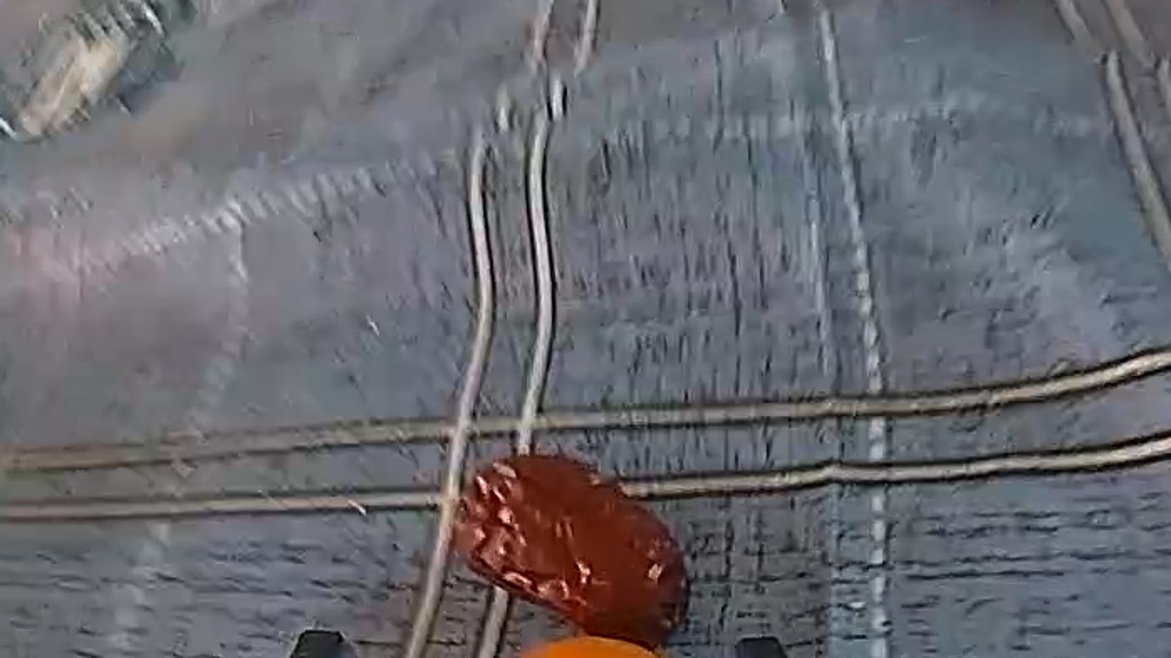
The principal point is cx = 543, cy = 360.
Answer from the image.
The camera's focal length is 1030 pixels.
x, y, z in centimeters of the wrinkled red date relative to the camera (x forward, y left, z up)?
[16.5, -0.7, -2.9]
